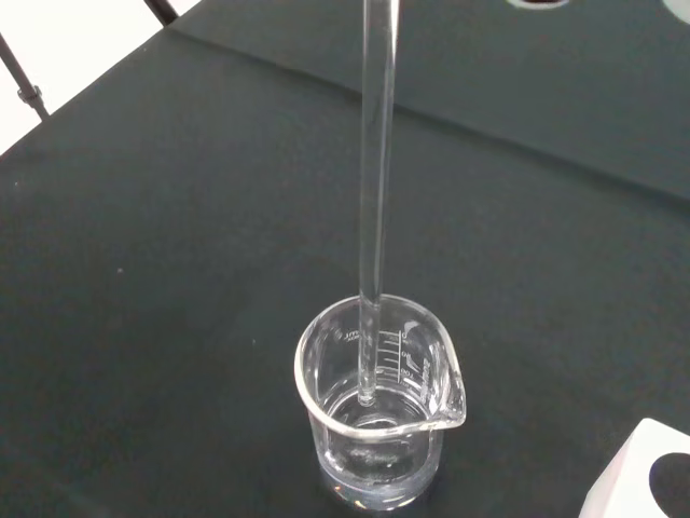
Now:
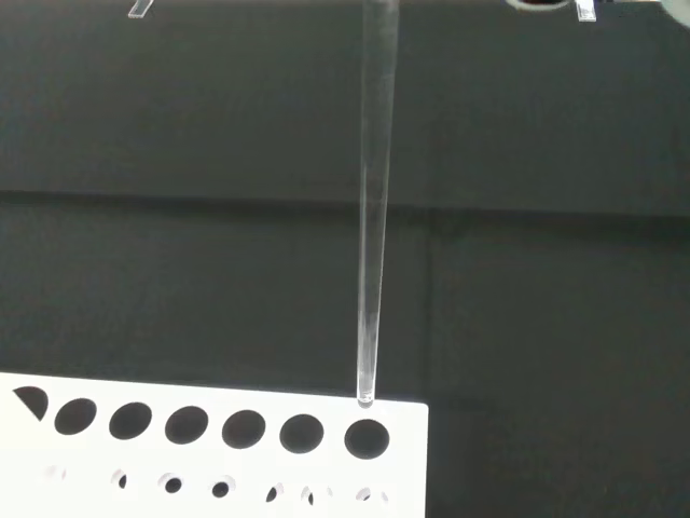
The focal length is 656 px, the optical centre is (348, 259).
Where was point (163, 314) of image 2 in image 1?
out of view
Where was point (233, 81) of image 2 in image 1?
out of view
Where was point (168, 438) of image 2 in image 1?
out of view
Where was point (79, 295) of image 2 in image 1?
[606, 300]
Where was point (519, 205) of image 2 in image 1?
out of view
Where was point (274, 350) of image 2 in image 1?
out of view
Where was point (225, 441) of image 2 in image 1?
out of view
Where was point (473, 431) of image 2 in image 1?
out of view
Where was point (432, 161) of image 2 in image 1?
out of view
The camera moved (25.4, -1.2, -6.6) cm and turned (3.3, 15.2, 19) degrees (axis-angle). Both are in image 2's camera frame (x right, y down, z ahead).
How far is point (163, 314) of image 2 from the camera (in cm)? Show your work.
In image 1: out of view, so can't triangulate
Depth ≈ 48.3 cm
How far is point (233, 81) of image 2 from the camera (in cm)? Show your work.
In image 1: out of view, so can't triangulate
Depth ≈ 67.3 cm
